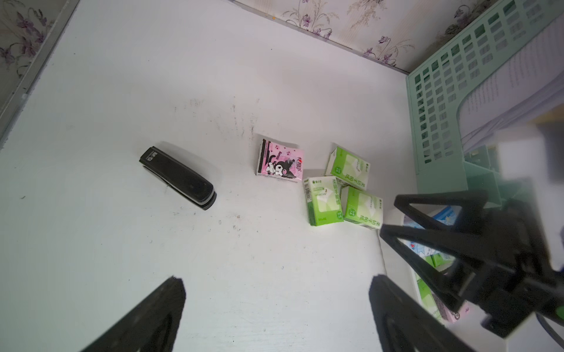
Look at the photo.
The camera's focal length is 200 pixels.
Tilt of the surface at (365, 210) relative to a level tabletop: 2 degrees
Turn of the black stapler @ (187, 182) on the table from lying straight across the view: 32 degrees
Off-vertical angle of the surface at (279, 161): 85 degrees
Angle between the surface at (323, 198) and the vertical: 88 degrees
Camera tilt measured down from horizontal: 66 degrees
